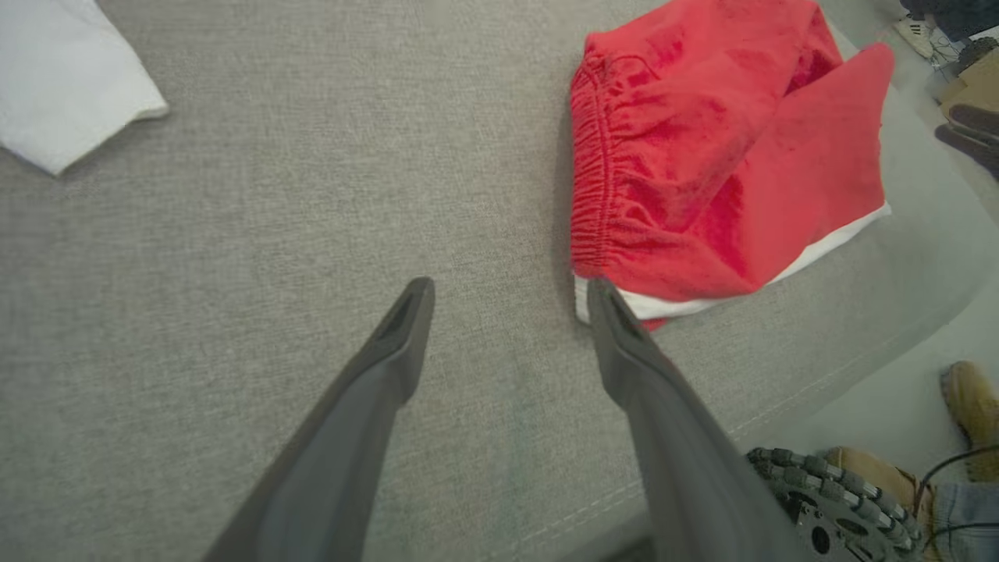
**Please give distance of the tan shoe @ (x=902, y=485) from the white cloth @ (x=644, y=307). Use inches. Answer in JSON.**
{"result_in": 29.6}

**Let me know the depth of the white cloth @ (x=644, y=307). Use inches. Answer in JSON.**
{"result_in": 5.6}

